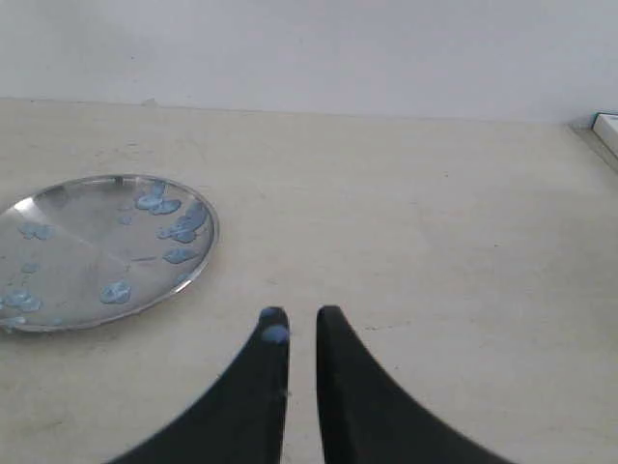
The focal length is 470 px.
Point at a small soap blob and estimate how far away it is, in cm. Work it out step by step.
Location: (117, 294)
Endpoints: (101, 291), (130, 291)
Size in pixels = 130 - 101 = 29 px
Actual size ~ 2.0 cm
Distance from the camera = focal length * actual size / size in pixels = 470 * 2.0 / 29 = 32.4 cm
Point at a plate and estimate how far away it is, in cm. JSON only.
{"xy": [98, 248], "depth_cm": 38.6}
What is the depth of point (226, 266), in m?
0.381
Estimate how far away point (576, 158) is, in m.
0.581
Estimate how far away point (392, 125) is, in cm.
63.9
